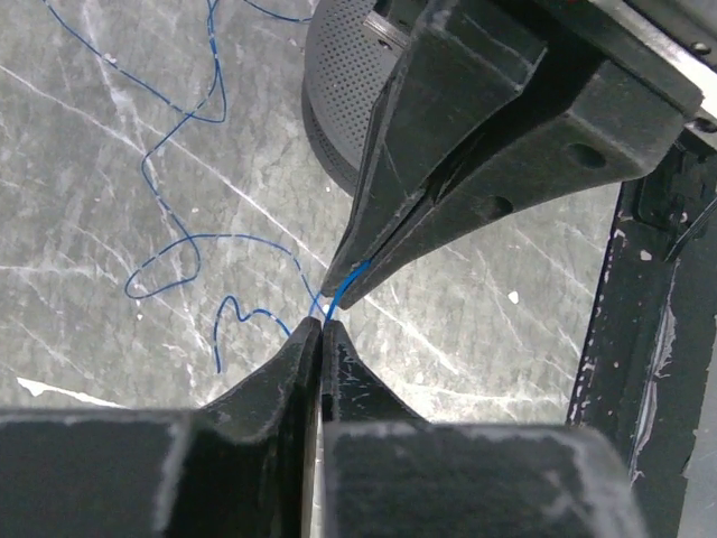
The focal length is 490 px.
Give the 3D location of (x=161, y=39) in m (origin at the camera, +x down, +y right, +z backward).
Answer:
(-0.188, -0.162, -0.390)

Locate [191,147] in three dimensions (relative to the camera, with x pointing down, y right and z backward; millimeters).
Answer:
(-98, -136, -386)

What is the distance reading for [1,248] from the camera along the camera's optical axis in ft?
1.171

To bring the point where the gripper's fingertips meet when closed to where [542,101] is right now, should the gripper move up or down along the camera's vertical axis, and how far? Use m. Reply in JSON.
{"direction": "up", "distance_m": 0.053}

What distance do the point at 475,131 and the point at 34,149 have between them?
0.379m

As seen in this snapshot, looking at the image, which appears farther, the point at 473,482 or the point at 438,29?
the point at 438,29

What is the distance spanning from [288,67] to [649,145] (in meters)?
0.364

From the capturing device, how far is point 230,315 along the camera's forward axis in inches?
14.94

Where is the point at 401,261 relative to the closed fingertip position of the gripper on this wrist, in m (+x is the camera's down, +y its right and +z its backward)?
(-0.021, 0.025, -0.007)

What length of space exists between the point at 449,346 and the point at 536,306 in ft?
0.277

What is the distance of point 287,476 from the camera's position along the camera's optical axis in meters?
0.061

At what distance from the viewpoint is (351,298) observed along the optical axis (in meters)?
0.176

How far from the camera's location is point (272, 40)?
1.328 feet

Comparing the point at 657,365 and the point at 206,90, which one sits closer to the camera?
the point at 206,90

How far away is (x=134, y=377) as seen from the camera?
1.195 ft

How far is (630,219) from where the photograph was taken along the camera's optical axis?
439 millimetres

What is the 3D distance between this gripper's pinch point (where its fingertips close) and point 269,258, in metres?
0.248

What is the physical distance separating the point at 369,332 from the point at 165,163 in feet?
0.700

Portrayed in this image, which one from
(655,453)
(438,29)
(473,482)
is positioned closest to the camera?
(473,482)

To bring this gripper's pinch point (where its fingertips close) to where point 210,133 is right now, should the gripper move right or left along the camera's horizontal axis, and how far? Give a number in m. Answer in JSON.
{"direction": "left", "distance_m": 0.110}

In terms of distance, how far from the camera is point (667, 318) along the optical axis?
0.433 meters

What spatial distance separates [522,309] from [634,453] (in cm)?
15.6

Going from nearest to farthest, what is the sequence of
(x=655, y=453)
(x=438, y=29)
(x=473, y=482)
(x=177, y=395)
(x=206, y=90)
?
(x=473, y=482) → (x=438, y=29) → (x=177, y=395) → (x=206, y=90) → (x=655, y=453)

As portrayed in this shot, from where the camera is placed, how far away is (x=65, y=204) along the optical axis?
1.205 ft

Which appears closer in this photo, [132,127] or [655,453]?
[132,127]

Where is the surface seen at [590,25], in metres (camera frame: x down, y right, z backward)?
(-0.043, 0.041, -0.086)

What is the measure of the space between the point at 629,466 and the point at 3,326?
0.518 m
